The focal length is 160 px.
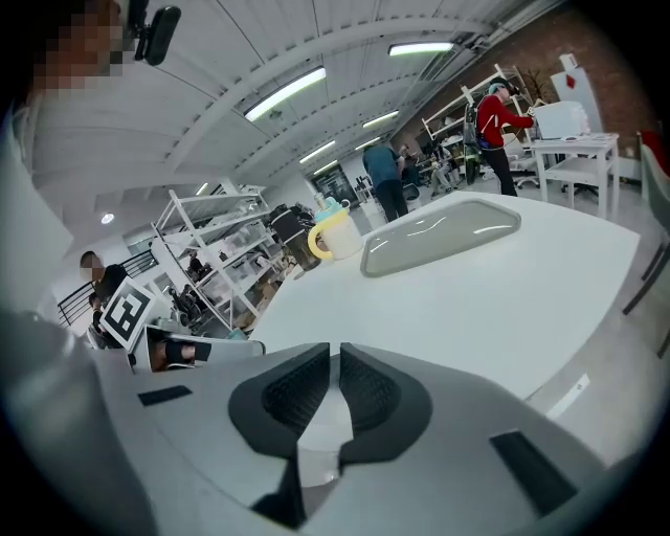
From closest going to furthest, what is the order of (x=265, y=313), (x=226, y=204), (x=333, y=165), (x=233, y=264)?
(x=265, y=313) → (x=233, y=264) → (x=226, y=204) → (x=333, y=165)

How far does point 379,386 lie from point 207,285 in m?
2.234

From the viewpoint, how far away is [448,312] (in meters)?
0.170

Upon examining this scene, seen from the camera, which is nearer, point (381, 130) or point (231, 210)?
point (231, 210)

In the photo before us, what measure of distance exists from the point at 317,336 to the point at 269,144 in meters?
4.312

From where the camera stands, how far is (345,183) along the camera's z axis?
4.735 metres

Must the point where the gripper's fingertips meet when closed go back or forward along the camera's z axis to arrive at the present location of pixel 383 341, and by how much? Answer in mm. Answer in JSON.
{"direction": "forward", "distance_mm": 82}

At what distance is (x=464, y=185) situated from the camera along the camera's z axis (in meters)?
2.672

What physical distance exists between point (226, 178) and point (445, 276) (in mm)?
4091

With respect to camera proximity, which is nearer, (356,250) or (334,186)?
(356,250)

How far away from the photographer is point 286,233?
21.08 inches

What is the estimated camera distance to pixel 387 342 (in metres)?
0.184

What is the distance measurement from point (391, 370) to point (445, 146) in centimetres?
475.7

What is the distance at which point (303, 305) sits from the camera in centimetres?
38.5

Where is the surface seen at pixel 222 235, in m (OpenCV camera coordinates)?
(-1.737, -0.472, 2.153)

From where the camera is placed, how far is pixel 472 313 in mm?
148

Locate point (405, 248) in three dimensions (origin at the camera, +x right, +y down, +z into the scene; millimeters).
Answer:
(170, -39, 352)

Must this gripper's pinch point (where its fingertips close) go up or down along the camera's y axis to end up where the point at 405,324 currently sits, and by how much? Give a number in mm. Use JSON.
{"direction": "down", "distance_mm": 26}

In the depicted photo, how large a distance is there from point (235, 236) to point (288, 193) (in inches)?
130.41

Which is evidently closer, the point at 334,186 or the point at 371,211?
the point at 371,211

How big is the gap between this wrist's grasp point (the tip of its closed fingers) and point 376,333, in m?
0.127

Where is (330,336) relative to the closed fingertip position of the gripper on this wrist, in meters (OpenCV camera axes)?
(0.001, 0.064, 0.140)

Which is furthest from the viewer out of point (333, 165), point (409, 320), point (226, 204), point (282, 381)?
point (333, 165)

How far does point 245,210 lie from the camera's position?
94.45 inches

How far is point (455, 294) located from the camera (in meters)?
0.183

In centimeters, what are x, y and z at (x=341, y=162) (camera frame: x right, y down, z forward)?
(27.2, -342.9, 474.6)

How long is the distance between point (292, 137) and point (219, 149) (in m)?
1.756
